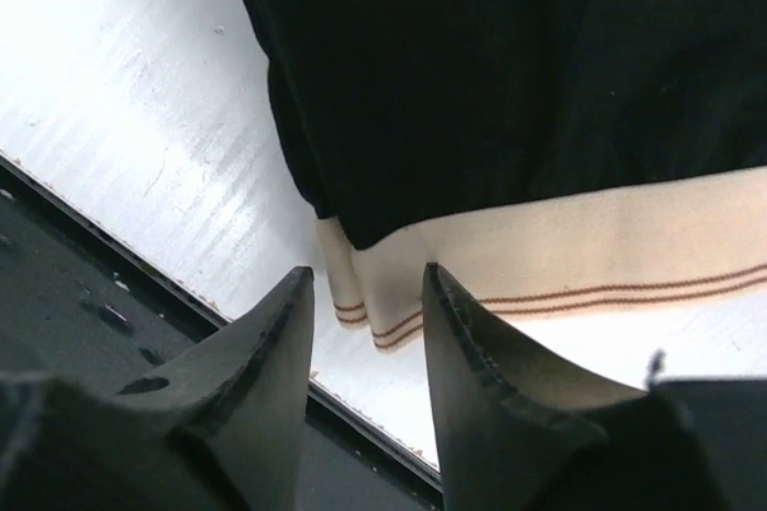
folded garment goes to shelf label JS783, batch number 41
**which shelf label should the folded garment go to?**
shelf label JS783

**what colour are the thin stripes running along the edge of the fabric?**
the thin stripes are brown.

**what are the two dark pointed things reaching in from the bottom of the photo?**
gripper fingers

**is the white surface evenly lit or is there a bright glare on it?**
there's a bright glare

**From the wrist camera, does the pale waistband @ (622,237) show up left or right of the gripper?**
Right for the pale waistband @ (622,237).

